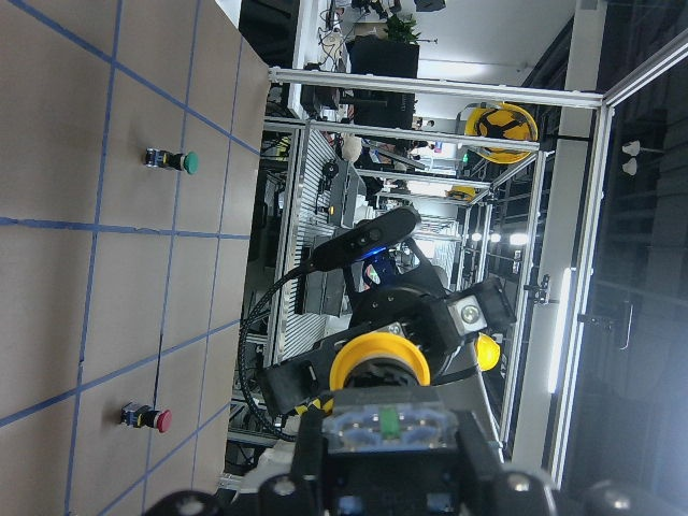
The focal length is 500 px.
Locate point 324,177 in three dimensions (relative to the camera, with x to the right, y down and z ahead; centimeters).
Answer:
(-11.2, -40.1, 243.4)

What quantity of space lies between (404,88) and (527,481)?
1403 mm

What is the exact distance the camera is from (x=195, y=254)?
3.544 feet

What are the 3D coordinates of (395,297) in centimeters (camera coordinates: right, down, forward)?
(3.1, 2.4, 32.5)

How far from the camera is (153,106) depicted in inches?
32.94

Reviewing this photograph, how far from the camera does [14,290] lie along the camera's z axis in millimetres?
589

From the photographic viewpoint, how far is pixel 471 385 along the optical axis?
363mm

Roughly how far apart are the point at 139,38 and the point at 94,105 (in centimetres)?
15.9

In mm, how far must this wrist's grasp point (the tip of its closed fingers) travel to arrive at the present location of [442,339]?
117

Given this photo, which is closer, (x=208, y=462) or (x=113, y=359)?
(x=113, y=359)

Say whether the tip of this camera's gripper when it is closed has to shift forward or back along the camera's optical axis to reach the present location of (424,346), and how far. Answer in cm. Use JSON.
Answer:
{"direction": "forward", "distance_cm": 11.1}

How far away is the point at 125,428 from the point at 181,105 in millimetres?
595

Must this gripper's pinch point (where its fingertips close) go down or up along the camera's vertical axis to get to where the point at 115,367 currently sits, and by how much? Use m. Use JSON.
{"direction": "down", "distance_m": 0.120}

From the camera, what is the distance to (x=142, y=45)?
0.781m

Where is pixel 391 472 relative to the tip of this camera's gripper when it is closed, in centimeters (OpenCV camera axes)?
(-0.1, -0.3, -3.2)

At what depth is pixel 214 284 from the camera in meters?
1.218

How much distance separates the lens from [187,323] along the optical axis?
1087 mm

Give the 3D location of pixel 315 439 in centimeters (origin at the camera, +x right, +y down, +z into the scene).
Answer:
(-0.9, 4.9, 13.7)

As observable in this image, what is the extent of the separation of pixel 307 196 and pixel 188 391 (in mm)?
1198

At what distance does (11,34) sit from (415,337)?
0.556 metres

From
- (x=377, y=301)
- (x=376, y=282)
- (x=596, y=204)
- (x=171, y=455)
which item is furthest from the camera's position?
(x=596, y=204)

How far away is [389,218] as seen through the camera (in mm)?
353

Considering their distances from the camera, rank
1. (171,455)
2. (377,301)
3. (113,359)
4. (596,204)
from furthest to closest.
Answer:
(596,204), (171,455), (113,359), (377,301)

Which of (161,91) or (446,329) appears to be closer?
(446,329)

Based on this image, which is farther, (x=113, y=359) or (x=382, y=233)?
(x=113, y=359)

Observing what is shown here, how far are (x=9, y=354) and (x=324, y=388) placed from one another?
0.503 m

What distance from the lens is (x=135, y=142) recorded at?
80.0 centimetres
